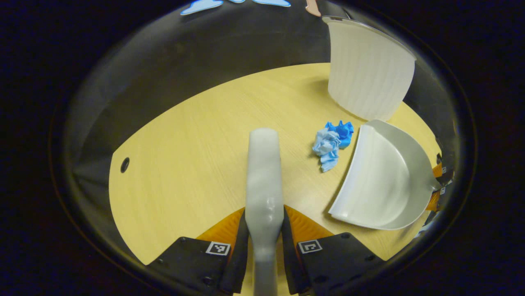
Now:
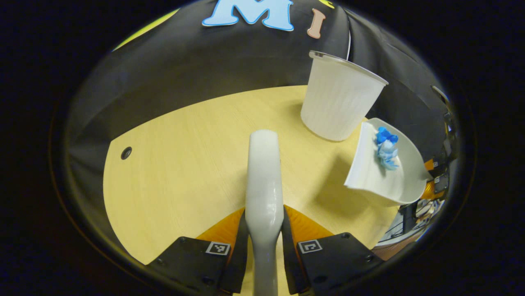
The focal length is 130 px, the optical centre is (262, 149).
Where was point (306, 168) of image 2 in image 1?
hidden
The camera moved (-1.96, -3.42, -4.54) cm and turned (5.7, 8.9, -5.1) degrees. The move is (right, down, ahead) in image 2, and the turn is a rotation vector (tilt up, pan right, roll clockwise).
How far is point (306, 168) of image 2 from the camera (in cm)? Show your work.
Same point in image 1: hidden, so can't triangulate
Depth by eye ≈ 28.6 cm
